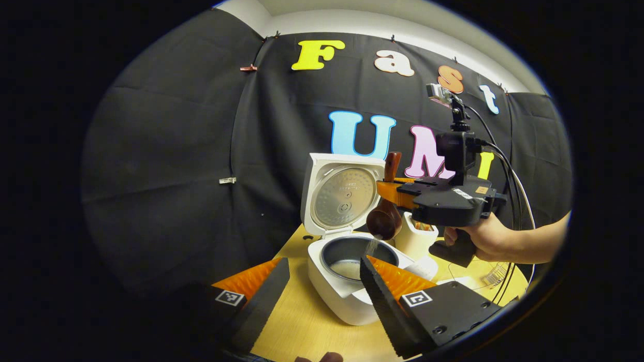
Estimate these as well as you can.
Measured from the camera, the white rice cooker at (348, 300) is 23.0 cm away.
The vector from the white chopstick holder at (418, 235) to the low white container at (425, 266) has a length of 26.9 cm.
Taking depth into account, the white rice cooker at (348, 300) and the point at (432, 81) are 118.2 cm apart.
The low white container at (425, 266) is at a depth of 26.4 cm.
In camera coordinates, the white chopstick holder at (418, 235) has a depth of 50.1 cm.
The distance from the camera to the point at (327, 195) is 41.8 cm.
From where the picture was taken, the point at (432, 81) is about 64.7 cm away.
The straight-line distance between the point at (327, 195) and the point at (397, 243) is 47.5 cm.
